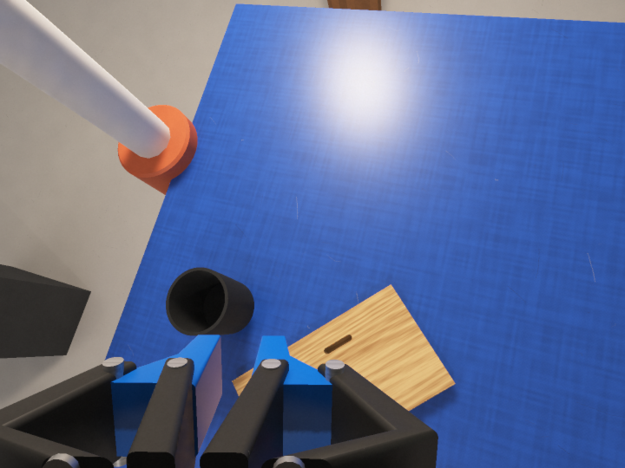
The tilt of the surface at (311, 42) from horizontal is 0°.
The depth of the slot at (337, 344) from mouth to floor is 10mm.
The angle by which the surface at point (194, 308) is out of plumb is 2°.
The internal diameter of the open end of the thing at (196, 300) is 51mm.
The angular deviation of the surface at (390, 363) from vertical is 90°.
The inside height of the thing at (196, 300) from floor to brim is 57mm.
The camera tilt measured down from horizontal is 70°.
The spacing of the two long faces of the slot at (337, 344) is 6mm.
